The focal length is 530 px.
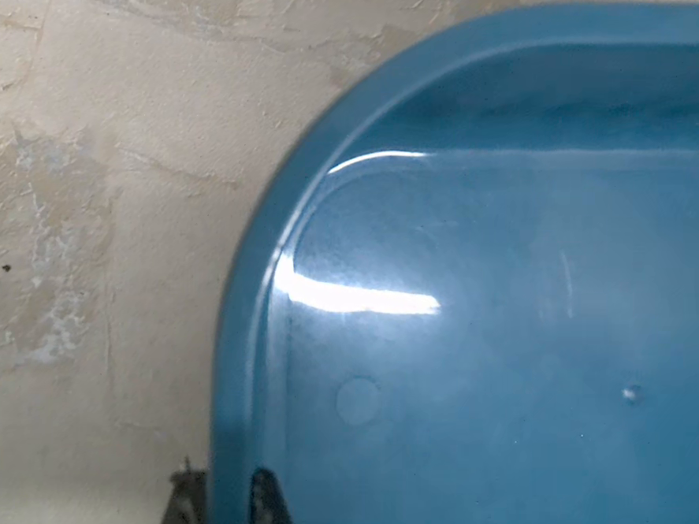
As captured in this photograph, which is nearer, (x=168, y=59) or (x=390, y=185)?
(x=390, y=185)

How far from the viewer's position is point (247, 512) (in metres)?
0.08

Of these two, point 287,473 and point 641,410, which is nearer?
point 287,473

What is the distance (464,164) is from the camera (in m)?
0.15

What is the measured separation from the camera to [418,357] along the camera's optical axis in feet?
0.48

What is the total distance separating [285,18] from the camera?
0.20 meters

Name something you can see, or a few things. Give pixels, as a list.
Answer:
- storage box (645, 66)

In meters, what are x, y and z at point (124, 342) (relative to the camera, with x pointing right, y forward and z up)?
(-0.071, 0.158, -0.024)

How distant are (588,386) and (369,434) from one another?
0.06 metres

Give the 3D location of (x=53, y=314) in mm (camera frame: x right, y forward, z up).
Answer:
(-93, 154, -16)

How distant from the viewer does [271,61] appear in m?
0.20

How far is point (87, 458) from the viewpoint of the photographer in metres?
0.15

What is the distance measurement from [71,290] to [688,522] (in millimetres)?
183

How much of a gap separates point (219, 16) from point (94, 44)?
0.05 metres

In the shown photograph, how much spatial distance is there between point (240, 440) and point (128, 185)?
4.66 inches

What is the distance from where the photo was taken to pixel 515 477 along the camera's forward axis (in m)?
0.16

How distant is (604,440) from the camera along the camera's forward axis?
16.4 cm
